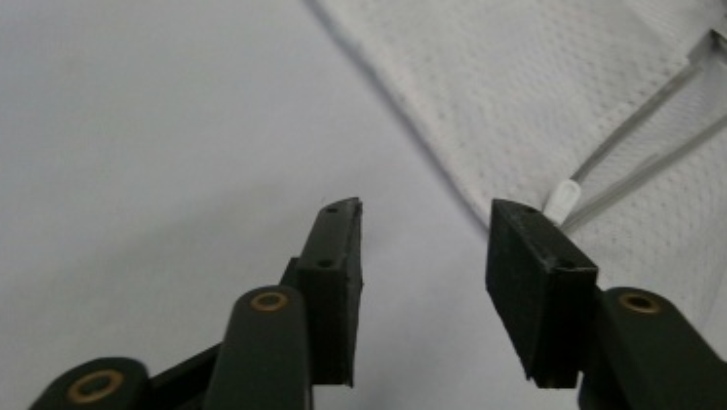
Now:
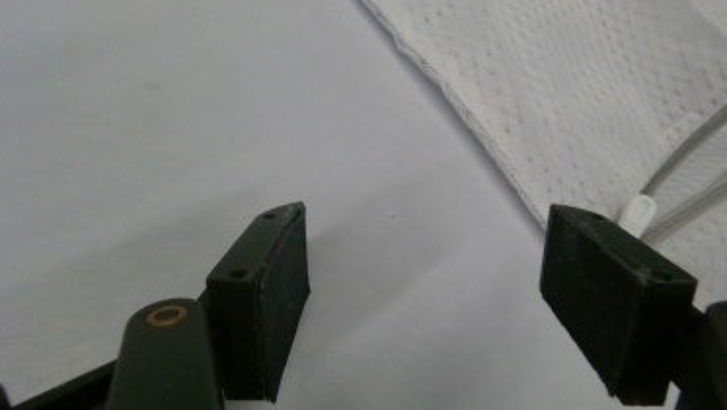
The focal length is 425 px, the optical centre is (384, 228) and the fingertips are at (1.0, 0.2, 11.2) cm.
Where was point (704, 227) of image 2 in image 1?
[624, 211]
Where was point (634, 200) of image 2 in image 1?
[560, 184]
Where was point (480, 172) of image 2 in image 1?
[413, 156]
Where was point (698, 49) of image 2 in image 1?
[630, 43]
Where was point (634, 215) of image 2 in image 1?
[560, 199]
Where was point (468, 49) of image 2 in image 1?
[404, 36]
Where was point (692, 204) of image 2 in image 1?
[615, 188]
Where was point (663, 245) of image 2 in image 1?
[587, 227]
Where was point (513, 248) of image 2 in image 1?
[444, 231]
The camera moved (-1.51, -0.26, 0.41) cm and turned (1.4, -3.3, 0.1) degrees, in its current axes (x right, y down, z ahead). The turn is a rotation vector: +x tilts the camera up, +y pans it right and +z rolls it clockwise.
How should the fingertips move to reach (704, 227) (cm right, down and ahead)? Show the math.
Same point in image 1: (624, 211)
Lens distortion: small
With the camera's turn undone = (624, 211) rotated by (-1.4, 3.3, -0.1) degrees = (657, 221)
Parallax in x = 657 − 704 = -47 px
Pixels from centre = 657 − 384 = 273 px
Depth = (focal length × move right − pixels from centre × move ahead) ÷ parallax = (425 × (-1.51) − 273 × 0.41) ÷ (-47) = (-641.75 − 111.93) ÷ (-47) = -753.68 ÷ (-47) = 16.0 cm
Right of the camera ≈ 12.2 cm
Down from the camera ≈ -0.1 cm
From the fingertips = (right, down, depth) − fingertips = (12.2, -0.1, 16.0) − (1.0, 0.2, 11.2) = (11.2, -0.3, 4.8) cm
Between the fingers? no
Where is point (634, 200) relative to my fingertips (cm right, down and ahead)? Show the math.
Same point in image 1: (560, 184)
Lens distortion: small
With the camera's turn undone = (560, 184) rotated by (-1.4, 3.3, -0.1) degrees = (589, 193)
Parallax in x = 589 − 634 = -45 px
Pixels from centre = 589 − 384 = 205 px
Depth = (focal length × move right − pixels from centre × move ahead) ÷ parallax = (425 × (-1.51) − 205 × 0.41) ÷ (-45) = (-641.75 − 84.05) ÷ (-45) = -725.8 ÷ (-45) = 16.1 cm
Right of the camera = (x − centre x) × depth ÷ focal length = (634 − 384) × 16.1 ÷ 425 = 9.5 cm
Down from the camera = (y − centre y) × depth ÷ focal length = (200 − 228) × 16.1 ÷ 425 = -1.1 cm
From the fingertips = (right, down, depth) − fingertips = (9.5, -1.1, 16.1) − (1.0, 0.2, 11.2) = (8.5, -1.3, 4.9) cm
Between the fingers? no
